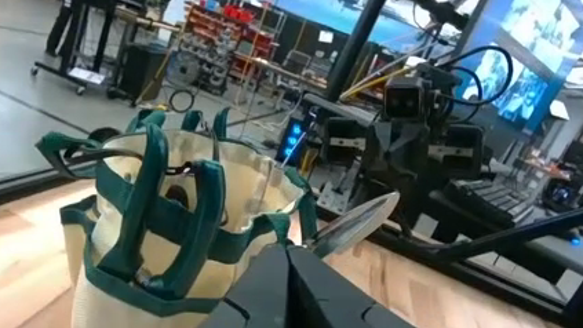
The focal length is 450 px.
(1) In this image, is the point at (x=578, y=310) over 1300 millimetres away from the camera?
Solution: No.
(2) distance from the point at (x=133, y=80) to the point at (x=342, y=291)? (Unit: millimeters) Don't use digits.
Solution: Three thousand six hundred fifty-two millimetres.
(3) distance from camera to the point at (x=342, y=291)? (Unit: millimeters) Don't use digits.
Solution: Seventy-nine millimetres.
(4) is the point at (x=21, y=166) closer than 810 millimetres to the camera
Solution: No.
